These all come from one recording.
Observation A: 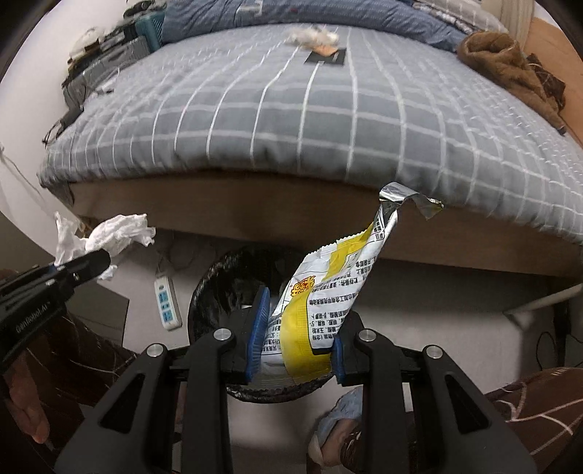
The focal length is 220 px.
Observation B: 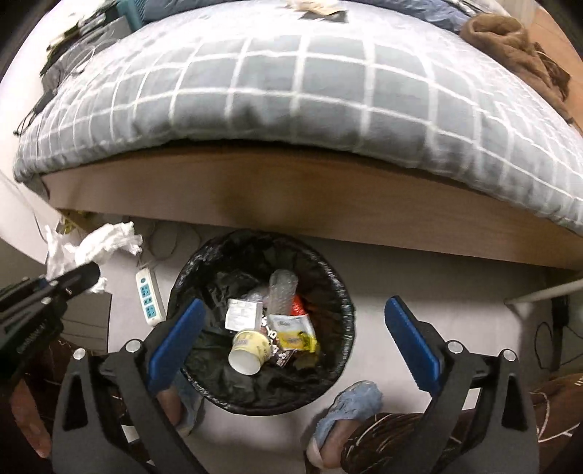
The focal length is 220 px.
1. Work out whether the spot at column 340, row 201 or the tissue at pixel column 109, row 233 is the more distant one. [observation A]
The spot at column 340, row 201.
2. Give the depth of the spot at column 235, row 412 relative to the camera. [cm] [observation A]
~45.8 centimetres.
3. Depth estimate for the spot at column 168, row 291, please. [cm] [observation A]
~61.1 centimetres.
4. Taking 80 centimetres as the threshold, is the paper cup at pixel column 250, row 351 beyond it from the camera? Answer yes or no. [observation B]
No.
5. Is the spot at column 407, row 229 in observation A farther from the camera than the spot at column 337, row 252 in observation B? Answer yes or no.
No.
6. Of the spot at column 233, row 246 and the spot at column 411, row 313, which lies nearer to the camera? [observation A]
The spot at column 411, row 313.
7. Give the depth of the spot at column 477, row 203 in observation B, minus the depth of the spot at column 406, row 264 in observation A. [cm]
-44.5 centimetres.
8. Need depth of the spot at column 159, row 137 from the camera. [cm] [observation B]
~15.6 centimetres.
